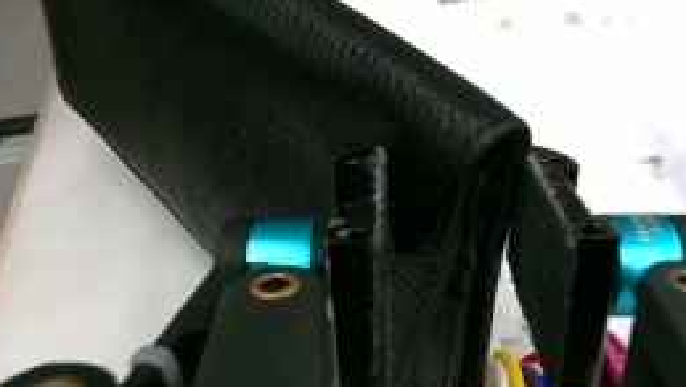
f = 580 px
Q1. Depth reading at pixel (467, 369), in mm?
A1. 124 mm

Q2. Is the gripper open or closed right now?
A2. It's partly open, with the fingers apart and the edge of the black leather item between them.

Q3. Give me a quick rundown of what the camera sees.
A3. A black leather item, like a wallet or case, stands up from a white surface with black gripper parts and shiny blue cylinders on both sides of it. Some small colorful things, including yellow and pink ones, show at the bottom right.

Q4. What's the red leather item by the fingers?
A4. The leather item is black, not red, and it looks like a wallet or case.

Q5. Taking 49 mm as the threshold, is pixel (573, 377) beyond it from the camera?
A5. yes

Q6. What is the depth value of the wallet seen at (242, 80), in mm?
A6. 143 mm

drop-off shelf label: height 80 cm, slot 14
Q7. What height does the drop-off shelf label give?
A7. The label gives a height of 80 cm.

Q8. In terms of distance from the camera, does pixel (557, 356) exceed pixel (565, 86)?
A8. no

